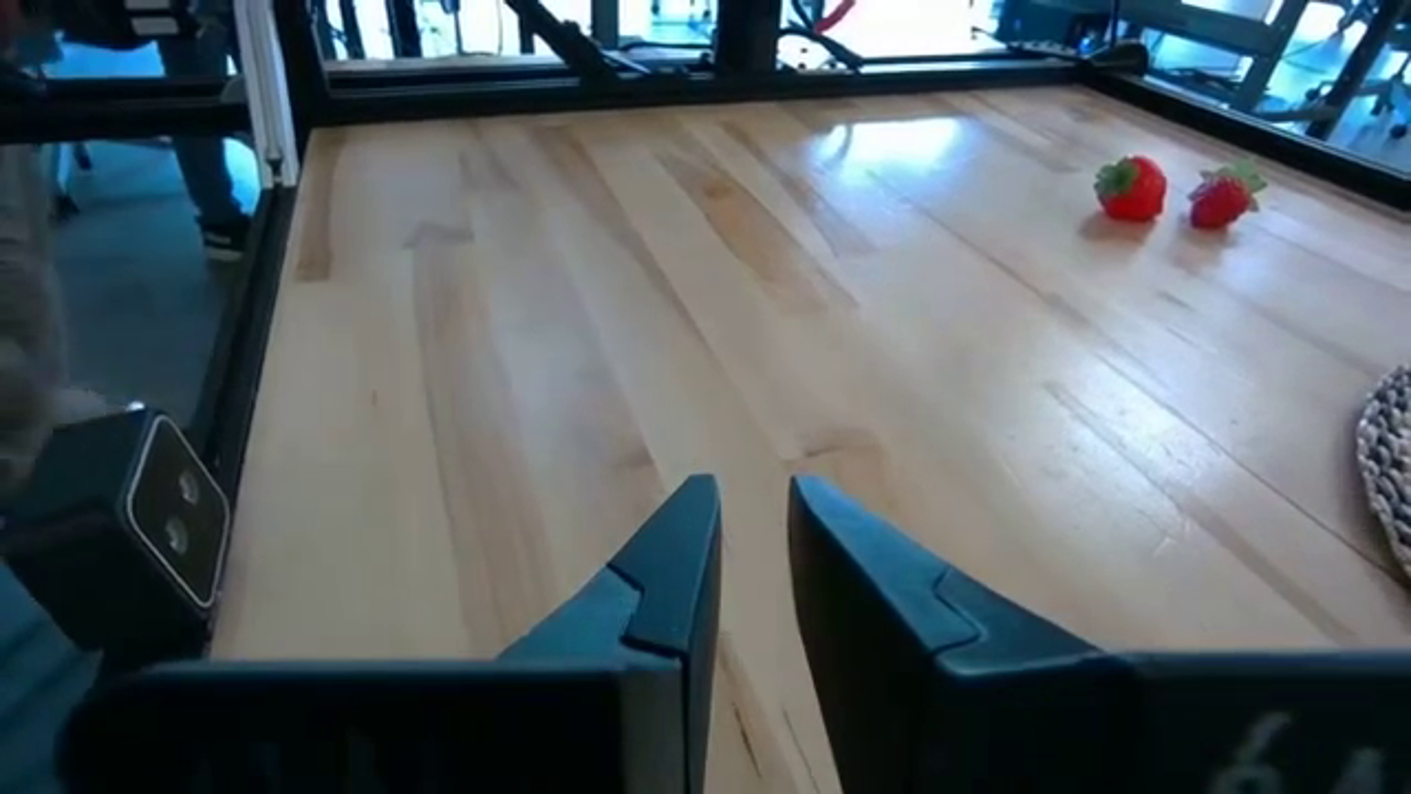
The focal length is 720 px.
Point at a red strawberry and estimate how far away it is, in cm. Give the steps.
Pixel: (1129, 186)
Edges: (1129, 157), (1129, 219)
Size in the image = 219 - 157 = 62 px
Real size ≈ 3.8 cm
Depth = focal length * real size / size in the image = 720 * 3.8 / 62 = 44.1 cm
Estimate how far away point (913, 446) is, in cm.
28.0
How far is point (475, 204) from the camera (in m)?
0.435
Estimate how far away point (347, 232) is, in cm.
40.0
